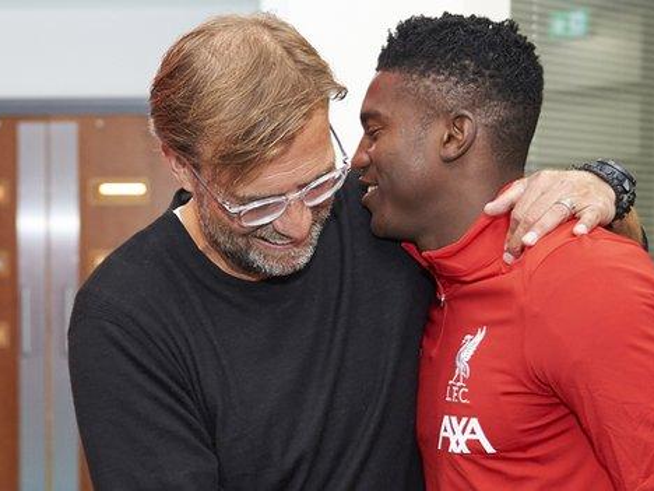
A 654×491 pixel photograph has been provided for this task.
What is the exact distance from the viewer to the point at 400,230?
4.23 ft

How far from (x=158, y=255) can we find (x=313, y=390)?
0.26m

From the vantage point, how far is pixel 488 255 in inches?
48.6

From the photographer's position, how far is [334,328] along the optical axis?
49.7 inches

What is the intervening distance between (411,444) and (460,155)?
38 centimetres

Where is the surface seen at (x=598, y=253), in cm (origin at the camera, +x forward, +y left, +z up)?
(110, -30, -1)

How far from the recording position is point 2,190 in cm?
486

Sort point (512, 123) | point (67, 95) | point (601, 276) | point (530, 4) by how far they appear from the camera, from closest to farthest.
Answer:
point (601, 276) → point (512, 123) → point (530, 4) → point (67, 95)

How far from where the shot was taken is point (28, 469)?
16.2 feet

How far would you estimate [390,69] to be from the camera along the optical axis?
130cm

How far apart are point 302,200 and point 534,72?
0.36 m

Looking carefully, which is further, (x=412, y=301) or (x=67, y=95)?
(x=67, y=95)

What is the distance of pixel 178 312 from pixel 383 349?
27 centimetres

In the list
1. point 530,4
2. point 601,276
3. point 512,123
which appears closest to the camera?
point 601,276

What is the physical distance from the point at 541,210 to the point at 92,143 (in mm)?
4004

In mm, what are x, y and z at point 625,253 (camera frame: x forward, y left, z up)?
(1098, -332, -9)

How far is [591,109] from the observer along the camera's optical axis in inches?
101

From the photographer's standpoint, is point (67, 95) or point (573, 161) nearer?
point (573, 161)

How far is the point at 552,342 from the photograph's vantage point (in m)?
1.08

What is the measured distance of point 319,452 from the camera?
1.22m

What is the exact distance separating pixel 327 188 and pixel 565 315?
1.11ft

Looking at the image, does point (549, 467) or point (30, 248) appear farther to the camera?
point (30, 248)

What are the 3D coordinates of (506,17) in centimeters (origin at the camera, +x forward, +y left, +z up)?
(223, -40, 51)
